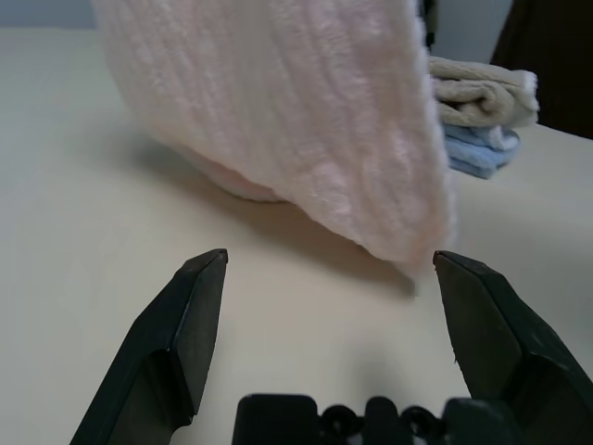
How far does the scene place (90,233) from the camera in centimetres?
20.4

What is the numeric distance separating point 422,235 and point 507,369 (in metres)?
0.10

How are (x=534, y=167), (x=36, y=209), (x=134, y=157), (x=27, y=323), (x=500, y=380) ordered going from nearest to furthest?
(x=500, y=380)
(x=27, y=323)
(x=36, y=209)
(x=134, y=157)
(x=534, y=167)

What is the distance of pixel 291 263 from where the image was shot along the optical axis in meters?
0.21

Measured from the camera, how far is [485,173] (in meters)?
0.35

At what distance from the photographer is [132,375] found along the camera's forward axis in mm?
67

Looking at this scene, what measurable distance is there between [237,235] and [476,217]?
7.64 inches

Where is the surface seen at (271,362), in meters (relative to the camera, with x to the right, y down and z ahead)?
(-0.011, 0.057, 0.151)

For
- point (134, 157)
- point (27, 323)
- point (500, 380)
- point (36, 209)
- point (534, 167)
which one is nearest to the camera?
point (500, 380)

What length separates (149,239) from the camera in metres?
0.21

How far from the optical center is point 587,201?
352mm

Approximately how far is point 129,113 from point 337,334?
1.042 feet

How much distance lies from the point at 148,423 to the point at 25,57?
0.59 m

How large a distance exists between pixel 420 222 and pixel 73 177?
0.753ft

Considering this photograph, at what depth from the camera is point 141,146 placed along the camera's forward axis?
30.7 cm

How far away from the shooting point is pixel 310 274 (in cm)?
20.2

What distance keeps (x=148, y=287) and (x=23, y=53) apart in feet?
1.71

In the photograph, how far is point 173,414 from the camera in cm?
8.1

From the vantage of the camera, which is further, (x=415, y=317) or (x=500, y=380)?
(x=415, y=317)

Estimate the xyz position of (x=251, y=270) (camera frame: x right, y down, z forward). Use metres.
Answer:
(-0.024, 0.024, 0.198)

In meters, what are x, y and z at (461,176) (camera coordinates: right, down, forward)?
(0.162, -0.049, 0.355)

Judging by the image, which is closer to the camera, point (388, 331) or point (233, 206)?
point (388, 331)

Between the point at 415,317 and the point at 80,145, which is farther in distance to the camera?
the point at 80,145
